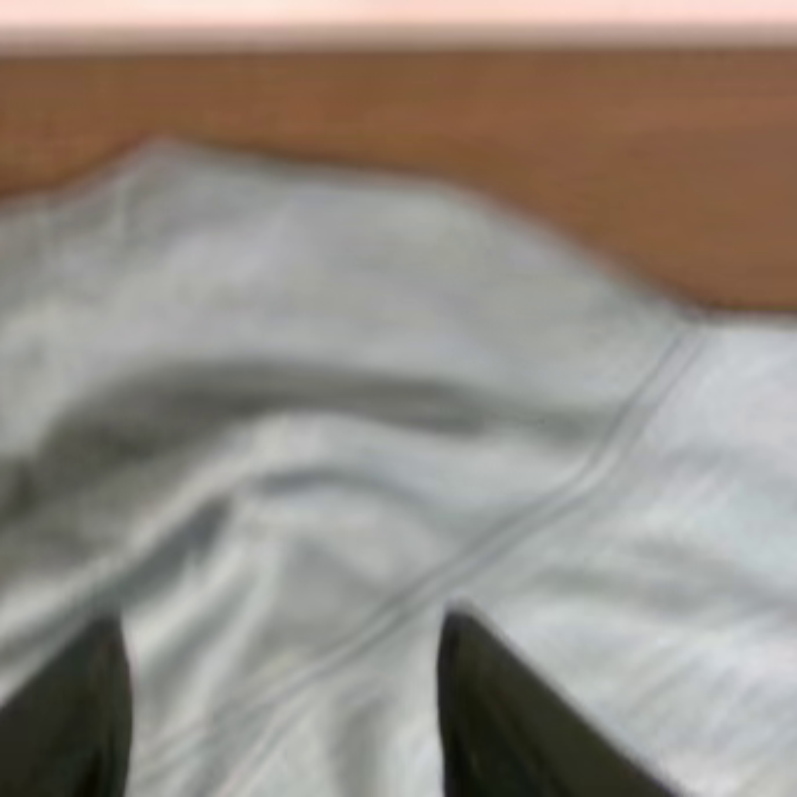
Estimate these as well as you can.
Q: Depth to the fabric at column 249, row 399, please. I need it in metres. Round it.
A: 0.20
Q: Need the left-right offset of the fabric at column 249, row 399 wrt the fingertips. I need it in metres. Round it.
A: 0.01 to the left
